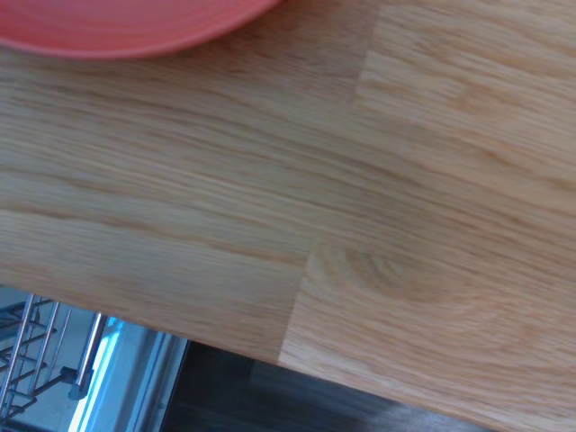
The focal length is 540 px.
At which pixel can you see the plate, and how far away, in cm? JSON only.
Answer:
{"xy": [127, 22], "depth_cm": 25.3}

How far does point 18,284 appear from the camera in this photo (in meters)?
0.272
